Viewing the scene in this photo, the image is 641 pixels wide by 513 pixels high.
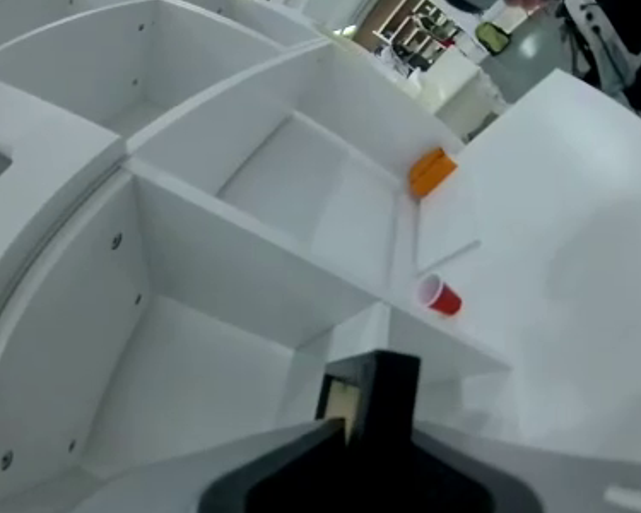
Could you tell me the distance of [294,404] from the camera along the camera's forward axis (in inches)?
11.75

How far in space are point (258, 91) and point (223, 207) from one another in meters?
0.296

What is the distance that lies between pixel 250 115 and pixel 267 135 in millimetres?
238

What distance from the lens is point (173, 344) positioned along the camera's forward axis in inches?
12.82

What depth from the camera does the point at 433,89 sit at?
127.0 centimetres

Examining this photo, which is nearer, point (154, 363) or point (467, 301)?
point (154, 363)

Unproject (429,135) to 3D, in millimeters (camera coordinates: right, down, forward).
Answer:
(329, -385, 739)

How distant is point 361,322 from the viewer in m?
0.239

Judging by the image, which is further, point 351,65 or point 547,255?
point 351,65

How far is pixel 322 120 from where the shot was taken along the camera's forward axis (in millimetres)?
805

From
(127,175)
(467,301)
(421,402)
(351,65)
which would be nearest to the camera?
(127,175)

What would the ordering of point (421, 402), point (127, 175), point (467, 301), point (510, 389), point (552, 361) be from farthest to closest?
point (467, 301), point (421, 402), point (510, 389), point (552, 361), point (127, 175)

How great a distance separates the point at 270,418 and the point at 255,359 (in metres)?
0.089

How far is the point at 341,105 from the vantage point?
75.3 centimetres

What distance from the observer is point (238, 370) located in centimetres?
34.6

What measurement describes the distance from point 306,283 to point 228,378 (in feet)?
0.699

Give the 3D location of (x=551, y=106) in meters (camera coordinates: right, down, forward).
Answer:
(0.530, -0.383, 0.443)

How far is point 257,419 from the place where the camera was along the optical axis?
319 millimetres

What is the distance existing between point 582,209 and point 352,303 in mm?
406

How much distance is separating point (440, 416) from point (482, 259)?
0.310 metres

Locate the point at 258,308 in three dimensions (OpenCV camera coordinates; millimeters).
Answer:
(-75, 62, 307)

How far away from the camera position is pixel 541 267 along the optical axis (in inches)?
12.81
